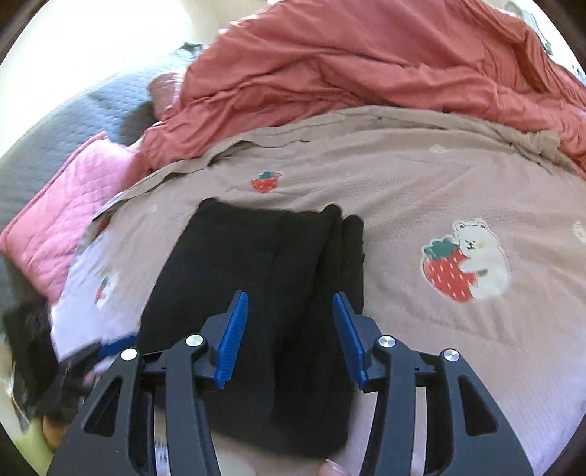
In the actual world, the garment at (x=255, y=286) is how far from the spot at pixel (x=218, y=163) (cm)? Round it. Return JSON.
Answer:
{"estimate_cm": 40}
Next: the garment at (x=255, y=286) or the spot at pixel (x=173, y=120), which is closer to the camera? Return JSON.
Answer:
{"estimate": "garment at (x=255, y=286)"}
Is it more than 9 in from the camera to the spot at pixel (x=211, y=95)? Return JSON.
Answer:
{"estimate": true}
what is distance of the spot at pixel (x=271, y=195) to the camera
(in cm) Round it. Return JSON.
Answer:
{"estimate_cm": 32}
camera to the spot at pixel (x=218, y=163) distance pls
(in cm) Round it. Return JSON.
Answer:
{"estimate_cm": 48}
